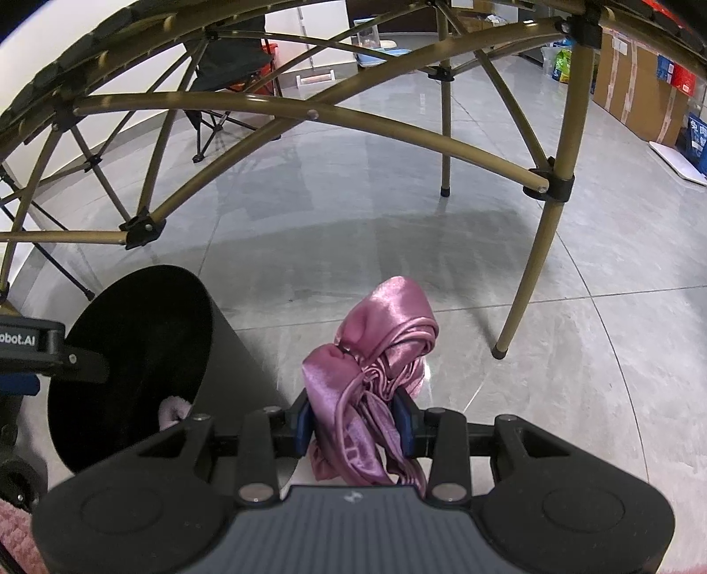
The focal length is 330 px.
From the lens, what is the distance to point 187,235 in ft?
2.508

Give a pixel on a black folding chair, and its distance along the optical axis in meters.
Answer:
(230, 75), 0.892 meters

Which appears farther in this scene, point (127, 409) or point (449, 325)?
point (449, 325)

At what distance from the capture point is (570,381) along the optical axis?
44.1 cm

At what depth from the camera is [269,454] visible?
0.071 meters

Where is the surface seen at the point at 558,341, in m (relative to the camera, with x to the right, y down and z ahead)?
(0.347, 0.038, 0.483)

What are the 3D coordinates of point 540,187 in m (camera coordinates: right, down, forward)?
(0.158, -0.112, 0.231)

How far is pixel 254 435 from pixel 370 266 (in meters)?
0.559

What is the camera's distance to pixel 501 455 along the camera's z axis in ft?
0.243

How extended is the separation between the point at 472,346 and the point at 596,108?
1.788 metres

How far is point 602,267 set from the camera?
0.557m

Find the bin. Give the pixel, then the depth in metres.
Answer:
(133, 353), 0.339 metres

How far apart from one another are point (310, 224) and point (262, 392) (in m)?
0.484

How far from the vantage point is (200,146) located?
112.3 centimetres

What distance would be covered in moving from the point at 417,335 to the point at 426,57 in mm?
187

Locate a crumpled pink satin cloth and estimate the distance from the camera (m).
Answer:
(385, 336), 0.129 m

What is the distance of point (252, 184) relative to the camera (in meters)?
0.856

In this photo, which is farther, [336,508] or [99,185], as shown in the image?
[99,185]

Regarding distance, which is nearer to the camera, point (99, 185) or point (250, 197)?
point (250, 197)

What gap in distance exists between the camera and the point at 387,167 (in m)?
0.815
